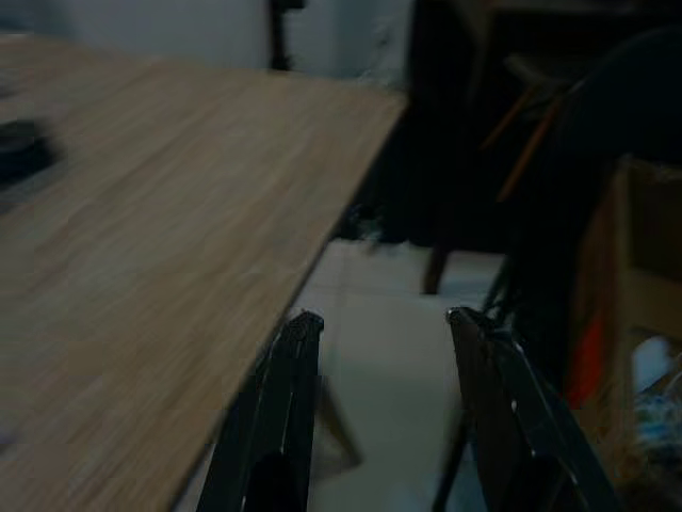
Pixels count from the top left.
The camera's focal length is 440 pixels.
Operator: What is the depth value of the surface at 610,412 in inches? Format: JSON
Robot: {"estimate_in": 14.7}
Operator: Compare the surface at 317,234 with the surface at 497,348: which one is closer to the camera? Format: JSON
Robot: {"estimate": "surface at 497,348"}
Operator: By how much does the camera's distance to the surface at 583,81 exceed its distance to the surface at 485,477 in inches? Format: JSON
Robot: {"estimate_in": 19.0}
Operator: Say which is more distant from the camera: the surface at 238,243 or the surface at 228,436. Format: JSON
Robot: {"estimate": "surface at 238,243"}
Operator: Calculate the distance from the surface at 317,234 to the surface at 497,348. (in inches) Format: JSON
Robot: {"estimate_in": 7.7}
